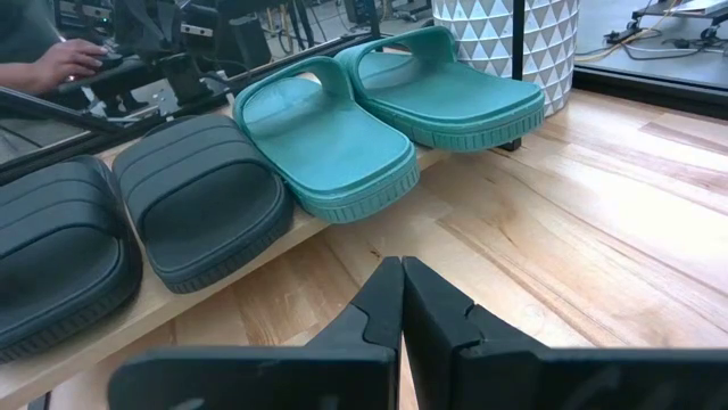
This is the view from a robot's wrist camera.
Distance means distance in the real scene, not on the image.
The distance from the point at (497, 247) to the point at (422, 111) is 4.4 in.
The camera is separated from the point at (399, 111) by 11.3 in.
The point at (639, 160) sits 11.3 in from the camera.
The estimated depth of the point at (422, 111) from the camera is 10.9 in.
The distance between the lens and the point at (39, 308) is 7.4 in.
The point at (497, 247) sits 9.8 in from the camera.
